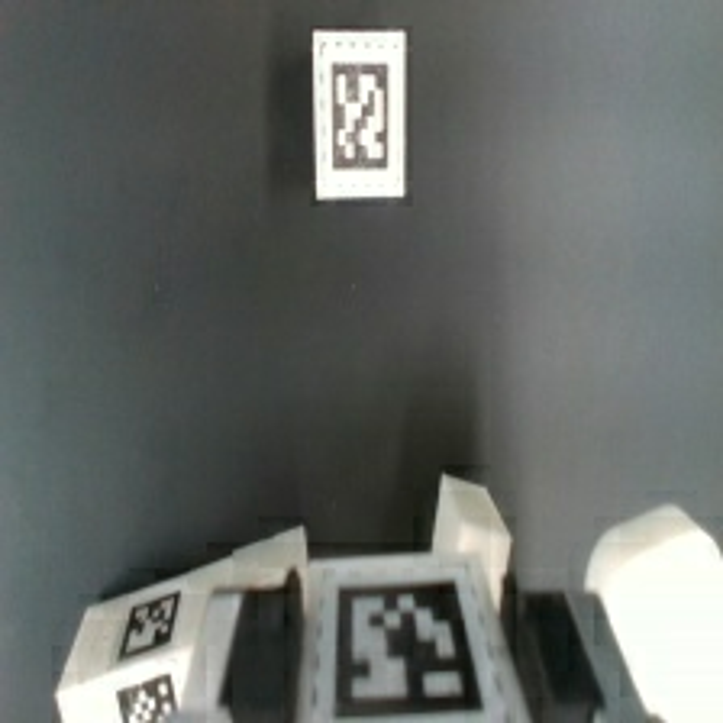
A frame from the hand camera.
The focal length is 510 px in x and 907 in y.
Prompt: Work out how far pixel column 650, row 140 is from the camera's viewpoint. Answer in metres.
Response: Its depth is about 0.214 metres.

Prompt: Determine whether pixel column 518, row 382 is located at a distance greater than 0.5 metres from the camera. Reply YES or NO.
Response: NO

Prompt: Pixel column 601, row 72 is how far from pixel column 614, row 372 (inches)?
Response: About 2.9 inches.

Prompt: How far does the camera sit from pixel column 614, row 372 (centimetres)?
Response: The camera is 22.5 centimetres from pixel column 614, row 372.

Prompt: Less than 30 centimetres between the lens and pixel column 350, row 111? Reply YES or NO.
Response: YES

